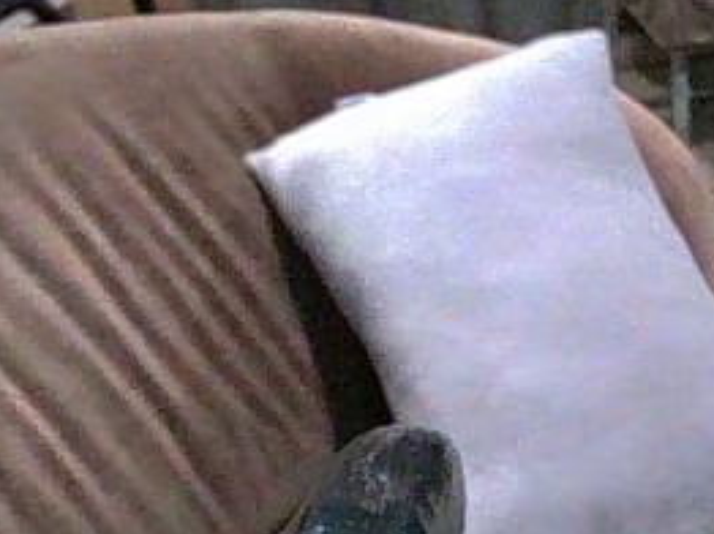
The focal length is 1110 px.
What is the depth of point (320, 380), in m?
0.83
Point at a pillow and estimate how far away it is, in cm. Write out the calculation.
Position in the image: (491, 235)
Edges: (389, 405), (702, 276)
Apparent span = √((702 - 389)² + (405 - 276)²) = 339 px
True span ≈ 22.2 cm
Distance = focal length × true span / apparent span = 1110 × 22.2 / 339 = 72.7 cm
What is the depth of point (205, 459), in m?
0.74
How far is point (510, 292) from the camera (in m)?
0.69
